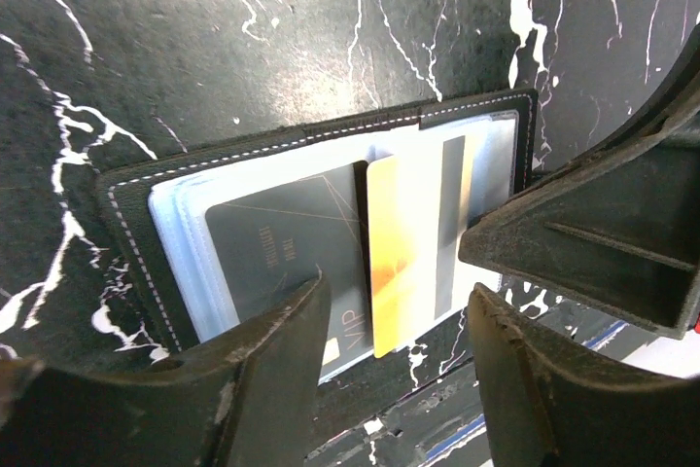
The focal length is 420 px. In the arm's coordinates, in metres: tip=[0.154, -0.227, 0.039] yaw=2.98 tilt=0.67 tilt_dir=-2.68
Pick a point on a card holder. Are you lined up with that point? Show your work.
Card holder: pixel (124, 185)
Where the gripper would land if it went straight down: (375, 268)
Offset right in the picture ≈ -0.070 m
Offset up in the picture ≈ 0.046 m
Picture right, in the arm's axes = (cos(yaw), sin(yaw)) = (cos(2.98), sin(2.98)) = (-0.987, 0.161)
Picture up, in the arm's axes = (-sin(yaw), cos(yaw)) = (-0.161, -0.987)
Move = offset right · picture right + offset up · picture up = -0.070 · (-0.987, 0.161) + 0.046 · (-0.161, -0.987) = (0.062, -0.057) m
Target = tip + move = (0.154, -0.227) + (0.062, -0.057) = (0.216, -0.284) m
Length of the move = √(0.062² + (-0.057)²) = 0.084 m
Lined up (within 0.02 m)? 0.084 ≥ 0.02, so no
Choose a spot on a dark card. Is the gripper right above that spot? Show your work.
Dark card: pixel (284, 231)
Where the gripper would land if it went straight down: (375, 268)
Offset right in the picture ≈ -0.032 m
Offset up in the picture ≈ 0.025 m
Picture right, in the arm's axes = (cos(yaw), sin(yaw)) = (cos(2.98), sin(2.98)) = (-0.987, 0.161)
Picture up, in the arm's axes = (-sin(yaw), cos(yaw)) = (-0.161, -0.987)
Move = offset right · picture right + offset up · picture up = -0.032 · (-0.987, 0.161) + 0.025 · (-0.161, -0.987) = (0.028, -0.030) m
Target = tip + move = (0.154, -0.227) + (0.028, -0.030) = (0.182, -0.257) m
Length of the move = √(0.028² + (-0.030)²) = 0.041 m
Lined up (within 0.02 m)? 0.041 ≥ 0.02, so no
